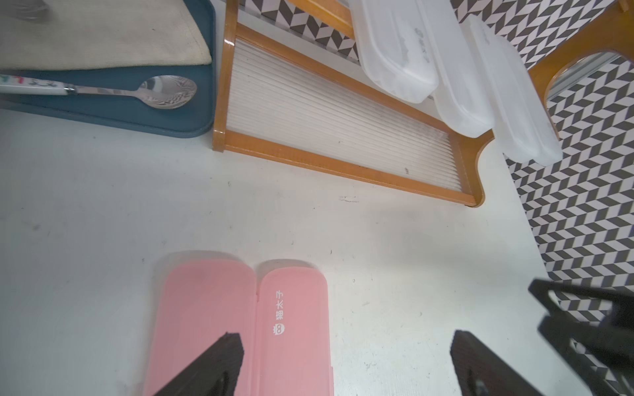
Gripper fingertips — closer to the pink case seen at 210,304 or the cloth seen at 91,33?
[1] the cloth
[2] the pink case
2
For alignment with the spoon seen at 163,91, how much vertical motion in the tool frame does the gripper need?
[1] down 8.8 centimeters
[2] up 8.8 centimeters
2
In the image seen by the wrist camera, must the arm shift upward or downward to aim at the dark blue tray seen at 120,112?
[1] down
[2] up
2
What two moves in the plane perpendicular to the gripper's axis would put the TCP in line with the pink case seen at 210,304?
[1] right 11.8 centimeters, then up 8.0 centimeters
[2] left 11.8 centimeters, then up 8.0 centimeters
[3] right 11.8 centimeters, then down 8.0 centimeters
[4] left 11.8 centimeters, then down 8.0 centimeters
4
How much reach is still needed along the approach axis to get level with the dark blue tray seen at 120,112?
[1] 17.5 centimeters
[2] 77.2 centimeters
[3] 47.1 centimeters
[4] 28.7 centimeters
1
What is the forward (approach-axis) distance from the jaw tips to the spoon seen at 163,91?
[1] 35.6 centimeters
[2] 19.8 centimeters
2
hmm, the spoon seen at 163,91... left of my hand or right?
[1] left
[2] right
1
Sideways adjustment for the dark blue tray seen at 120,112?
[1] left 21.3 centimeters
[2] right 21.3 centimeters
1
